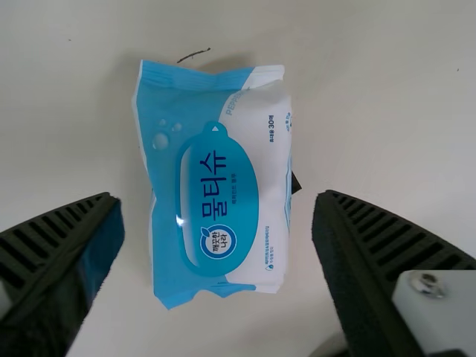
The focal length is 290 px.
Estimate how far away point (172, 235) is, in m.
0.152
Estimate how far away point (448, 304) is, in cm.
5.9
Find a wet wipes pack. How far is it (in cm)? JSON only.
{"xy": [213, 132], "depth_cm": 14.5}
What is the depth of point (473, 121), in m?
0.210
